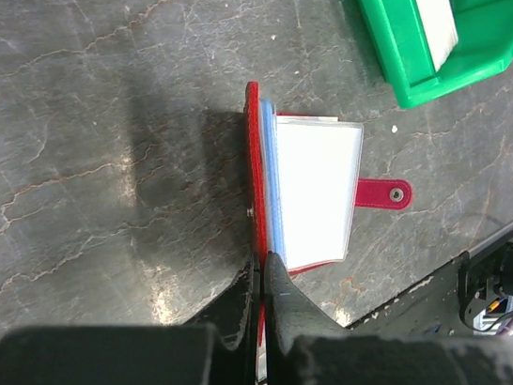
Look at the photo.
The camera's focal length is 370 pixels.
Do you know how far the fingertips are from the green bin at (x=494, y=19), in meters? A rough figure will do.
Around 0.27 meters to the green bin at (x=494, y=19).
